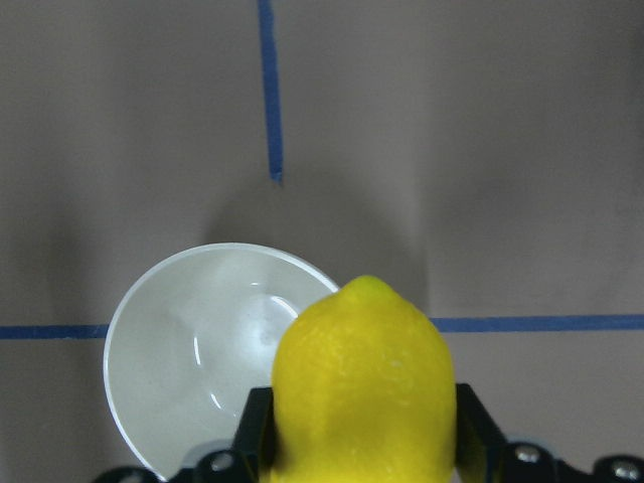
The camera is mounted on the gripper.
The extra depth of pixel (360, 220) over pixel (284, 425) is 6 inches.
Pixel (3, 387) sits 13 inches from the camera.
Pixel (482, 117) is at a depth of 11 inches.
